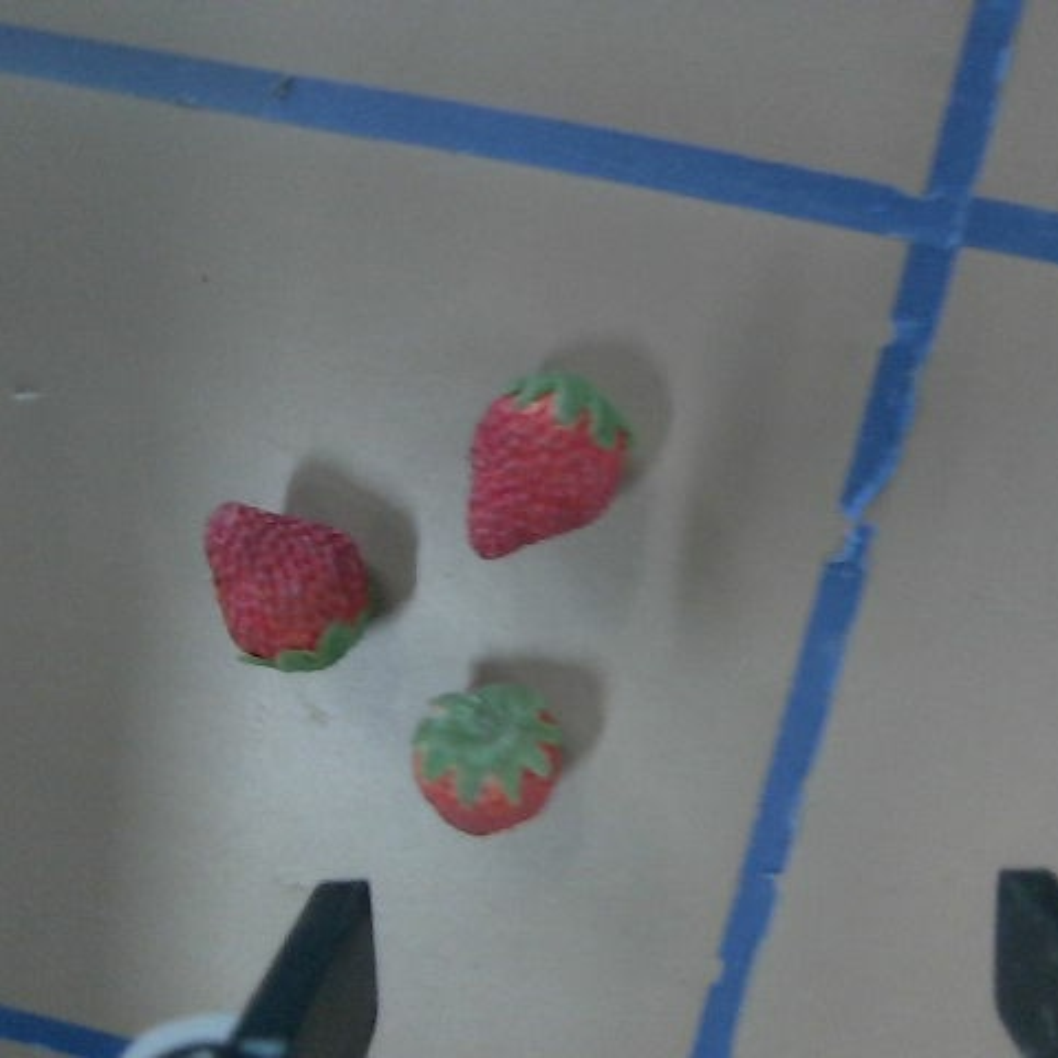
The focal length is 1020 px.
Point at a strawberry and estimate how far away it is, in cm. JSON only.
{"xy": [549, 441], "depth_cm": 19.3}
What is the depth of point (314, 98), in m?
0.213
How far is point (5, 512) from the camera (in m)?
0.237
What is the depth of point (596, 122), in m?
0.208
